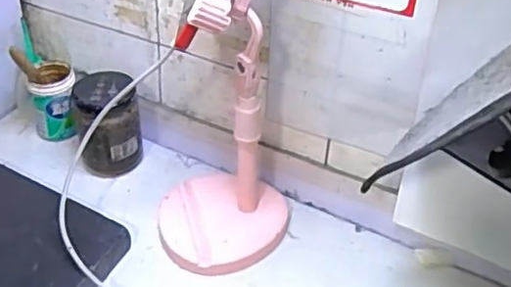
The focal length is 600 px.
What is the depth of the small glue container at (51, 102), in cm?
70.3
